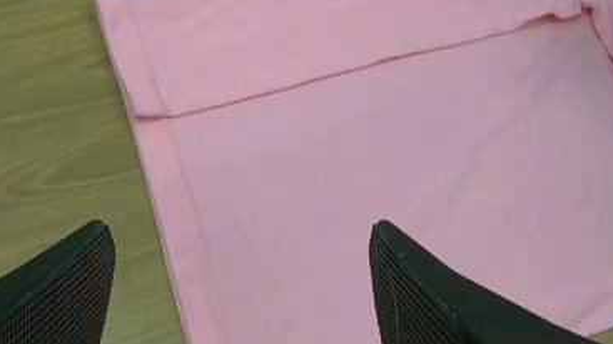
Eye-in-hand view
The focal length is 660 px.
Query: Distance between end-effector fingertips and the pink cloth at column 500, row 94, in cm?
Result: 39.5
